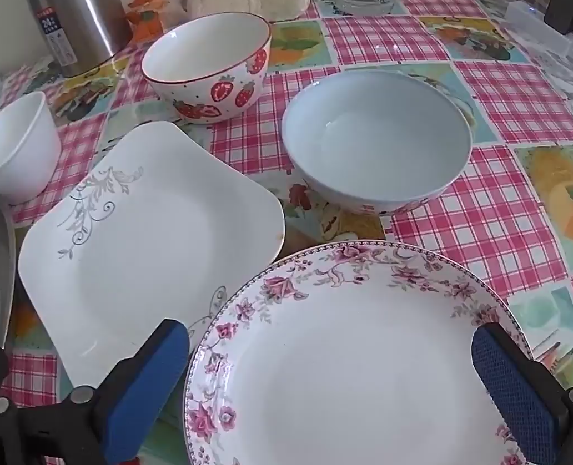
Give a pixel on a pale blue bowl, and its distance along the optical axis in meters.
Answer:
[377, 141], 0.219 meters

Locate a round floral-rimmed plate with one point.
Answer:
(354, 392)

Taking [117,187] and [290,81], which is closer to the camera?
[117,187]

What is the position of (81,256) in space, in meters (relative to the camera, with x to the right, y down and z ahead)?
(-0.155, 0.019, 0.224)

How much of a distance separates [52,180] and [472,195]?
1.229ft

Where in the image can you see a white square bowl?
[16, 147]

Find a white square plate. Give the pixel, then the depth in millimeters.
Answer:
[150, 242], 223 millimeters

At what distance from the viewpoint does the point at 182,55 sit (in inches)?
11.19

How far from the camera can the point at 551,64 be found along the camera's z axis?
29.8 cm

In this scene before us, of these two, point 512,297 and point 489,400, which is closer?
point 489,400

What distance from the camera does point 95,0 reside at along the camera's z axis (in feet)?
1.046

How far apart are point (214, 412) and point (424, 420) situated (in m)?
0.110

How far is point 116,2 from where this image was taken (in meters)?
0.355

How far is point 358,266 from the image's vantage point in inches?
7.27

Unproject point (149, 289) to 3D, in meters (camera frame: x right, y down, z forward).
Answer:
(-0.089, 0.037, 0.206)

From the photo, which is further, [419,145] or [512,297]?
[419,145]

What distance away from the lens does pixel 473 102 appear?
266mm

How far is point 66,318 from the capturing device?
192 mm

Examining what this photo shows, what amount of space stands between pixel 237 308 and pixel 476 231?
0.529ft

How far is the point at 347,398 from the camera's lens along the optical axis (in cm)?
16.4

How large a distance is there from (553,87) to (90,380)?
19.29 inches

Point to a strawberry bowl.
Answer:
(210, 69)
